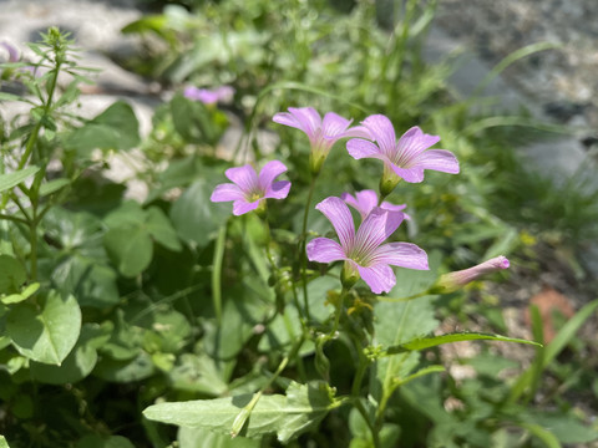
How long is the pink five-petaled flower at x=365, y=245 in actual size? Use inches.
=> 0.8
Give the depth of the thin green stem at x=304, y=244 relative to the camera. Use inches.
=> 6.0
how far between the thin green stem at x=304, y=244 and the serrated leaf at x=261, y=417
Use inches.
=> 1.2
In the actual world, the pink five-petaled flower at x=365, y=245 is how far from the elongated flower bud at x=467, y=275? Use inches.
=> 0.7
